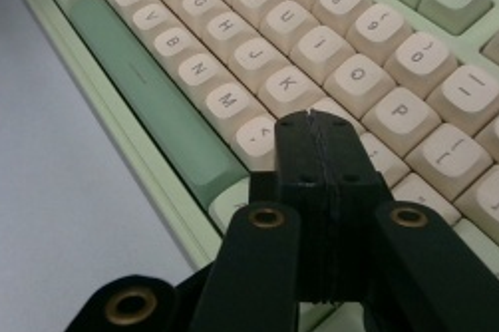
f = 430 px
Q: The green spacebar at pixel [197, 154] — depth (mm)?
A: Roughly 141 millimeters.
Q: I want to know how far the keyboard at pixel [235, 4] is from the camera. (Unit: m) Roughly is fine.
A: Roughly 0.18 meters.
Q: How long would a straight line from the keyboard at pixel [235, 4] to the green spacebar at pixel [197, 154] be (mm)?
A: Roughly 70 millimeters.
